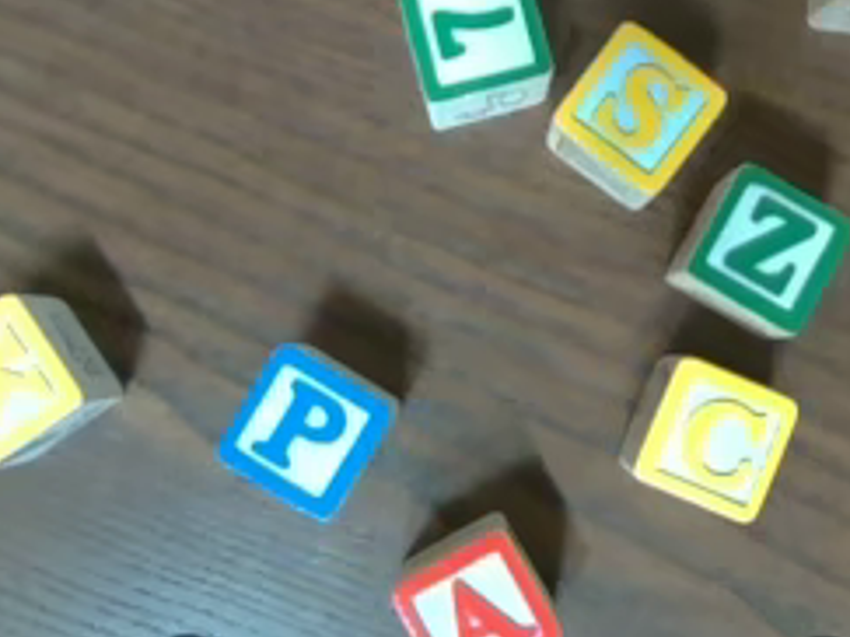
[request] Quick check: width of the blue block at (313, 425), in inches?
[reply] 1.2 inches
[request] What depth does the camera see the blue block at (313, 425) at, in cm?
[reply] 25.5 centimeters
